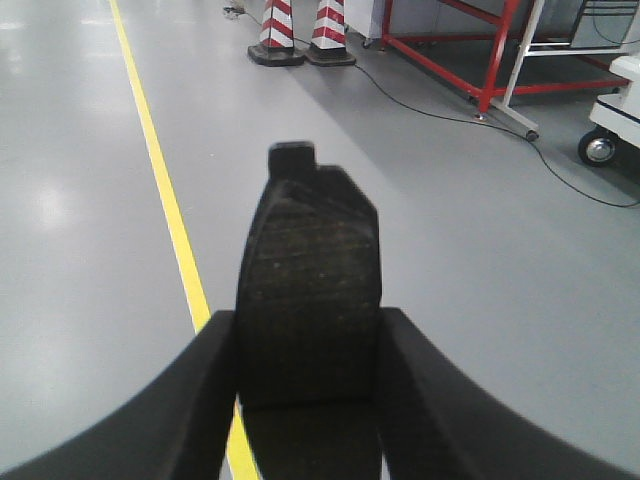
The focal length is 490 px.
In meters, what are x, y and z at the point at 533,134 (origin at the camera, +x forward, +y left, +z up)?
(2.708, -1.237, 0.459)

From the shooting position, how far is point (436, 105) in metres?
3.054

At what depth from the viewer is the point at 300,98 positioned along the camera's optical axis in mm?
2976

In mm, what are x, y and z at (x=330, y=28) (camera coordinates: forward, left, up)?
(3487, -165, 1340)

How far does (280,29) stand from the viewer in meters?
3.400

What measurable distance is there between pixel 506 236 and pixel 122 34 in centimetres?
313.1

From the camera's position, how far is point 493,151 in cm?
257.8

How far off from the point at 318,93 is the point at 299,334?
3.060m

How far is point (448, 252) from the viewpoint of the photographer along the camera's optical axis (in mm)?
1846

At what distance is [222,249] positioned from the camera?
68.71 inches

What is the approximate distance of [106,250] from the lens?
5.554ft

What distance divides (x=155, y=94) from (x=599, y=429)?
2582mm

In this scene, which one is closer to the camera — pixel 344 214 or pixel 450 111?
pixel 344 214

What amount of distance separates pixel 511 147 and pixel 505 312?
131.7 cm

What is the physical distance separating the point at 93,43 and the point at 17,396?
2.931 m

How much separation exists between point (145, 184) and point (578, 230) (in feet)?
5.877

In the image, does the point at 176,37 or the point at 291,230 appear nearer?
the point at 291,230

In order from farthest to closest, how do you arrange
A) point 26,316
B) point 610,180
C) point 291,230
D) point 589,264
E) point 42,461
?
point 610,180 > point 589,264 > point 26,316 > point 291,230 > point 42,461

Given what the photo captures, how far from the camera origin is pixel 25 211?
183.9 cm

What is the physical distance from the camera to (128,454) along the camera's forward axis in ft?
0.226

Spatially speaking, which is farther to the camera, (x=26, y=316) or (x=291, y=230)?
(x=26, y=316)

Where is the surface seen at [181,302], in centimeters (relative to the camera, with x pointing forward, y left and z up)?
(152.0, 38.7, -25.9)

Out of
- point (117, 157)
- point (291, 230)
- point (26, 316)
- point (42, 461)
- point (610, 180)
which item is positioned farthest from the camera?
point (610, 180)
